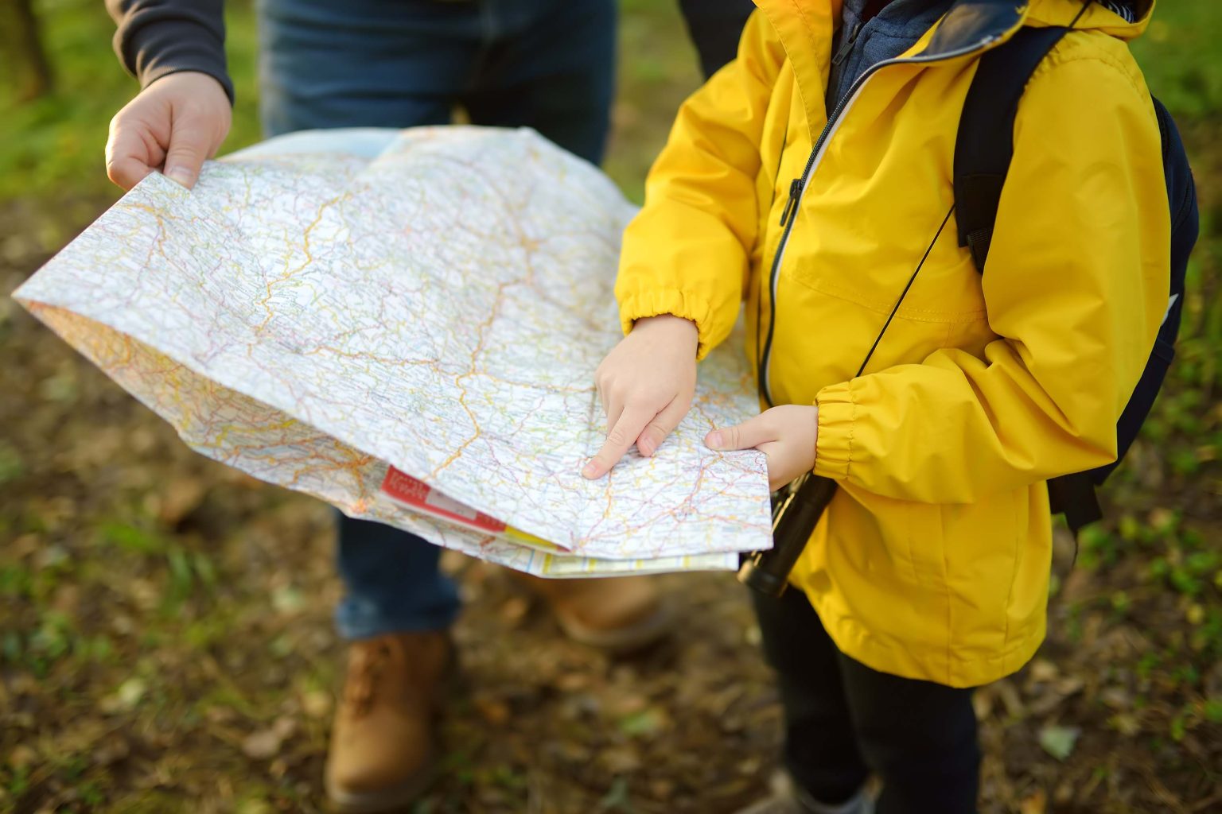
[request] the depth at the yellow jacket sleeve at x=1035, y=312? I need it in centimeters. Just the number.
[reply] 72.9
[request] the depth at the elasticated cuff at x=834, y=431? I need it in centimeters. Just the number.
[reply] 77.1
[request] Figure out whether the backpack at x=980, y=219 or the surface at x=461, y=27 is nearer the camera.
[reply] backpack at x=980, y=219
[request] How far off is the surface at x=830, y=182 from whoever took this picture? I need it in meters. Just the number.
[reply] 0.782
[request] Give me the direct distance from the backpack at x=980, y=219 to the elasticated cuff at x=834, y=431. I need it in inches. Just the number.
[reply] 6.2
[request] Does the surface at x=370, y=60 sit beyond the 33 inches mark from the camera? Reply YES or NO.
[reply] YES
